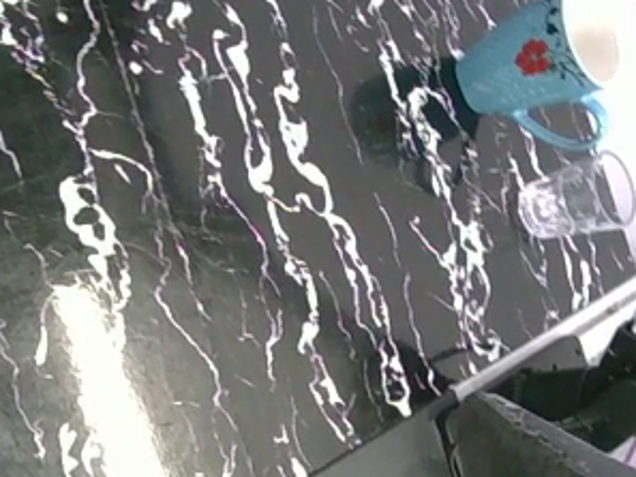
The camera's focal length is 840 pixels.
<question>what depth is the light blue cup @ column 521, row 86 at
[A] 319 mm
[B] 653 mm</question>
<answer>[B] 653 mm</answer>
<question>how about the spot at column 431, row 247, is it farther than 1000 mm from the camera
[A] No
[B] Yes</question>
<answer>[A] No</answer>
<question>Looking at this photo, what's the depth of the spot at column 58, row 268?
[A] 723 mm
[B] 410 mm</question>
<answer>[B] 410 mm</answer>
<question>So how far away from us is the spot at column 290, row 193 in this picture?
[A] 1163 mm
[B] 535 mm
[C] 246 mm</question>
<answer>[B] 535 mm</answer>
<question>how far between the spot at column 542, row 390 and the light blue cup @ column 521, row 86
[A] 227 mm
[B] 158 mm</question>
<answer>[A] 227 mm</answer>
